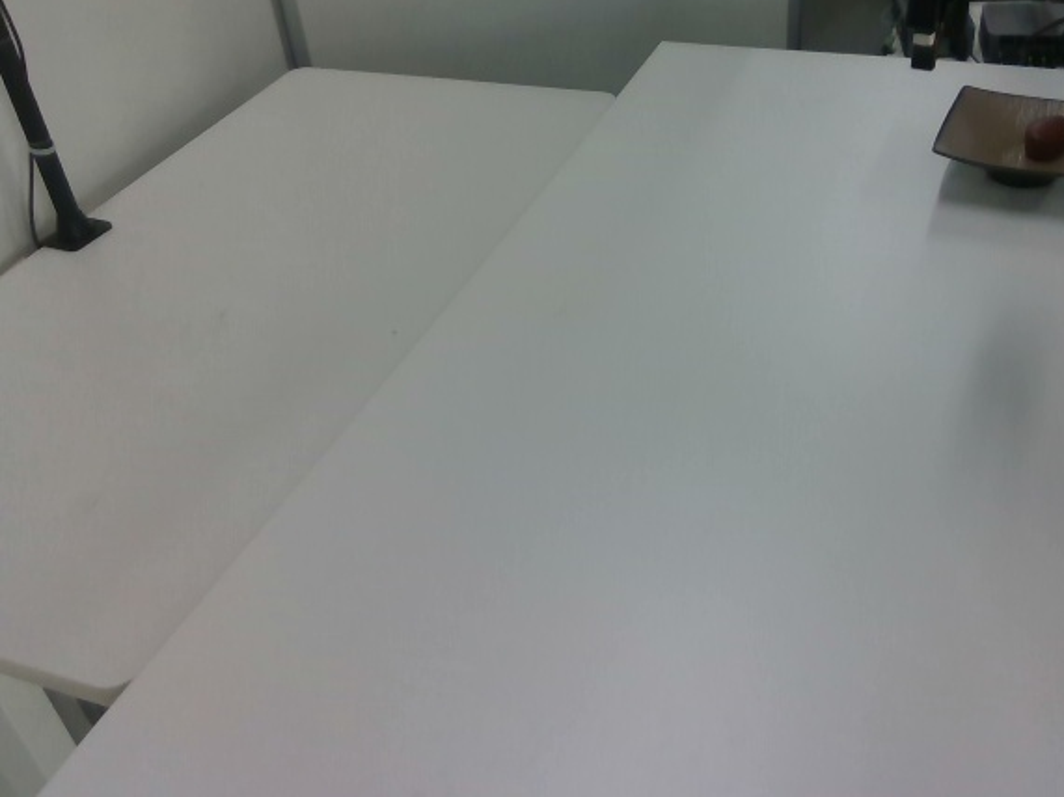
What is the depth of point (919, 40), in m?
1.050
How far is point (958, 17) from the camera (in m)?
1.120
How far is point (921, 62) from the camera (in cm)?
106.0
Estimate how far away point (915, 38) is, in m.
1.051
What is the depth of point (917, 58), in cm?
106.0
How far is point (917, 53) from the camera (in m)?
1.057
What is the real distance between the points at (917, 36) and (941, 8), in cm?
3.1
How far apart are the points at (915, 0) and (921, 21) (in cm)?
1.9
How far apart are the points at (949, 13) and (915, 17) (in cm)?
11.7
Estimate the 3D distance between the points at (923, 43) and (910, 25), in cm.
3.1
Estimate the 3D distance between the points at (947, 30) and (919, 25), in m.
0.125
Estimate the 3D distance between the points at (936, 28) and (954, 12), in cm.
10.2
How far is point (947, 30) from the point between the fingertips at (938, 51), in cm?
4.4
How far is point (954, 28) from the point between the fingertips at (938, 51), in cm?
4.4
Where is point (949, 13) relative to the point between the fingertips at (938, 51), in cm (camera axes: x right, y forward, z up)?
1.7, 1.9, 4.2
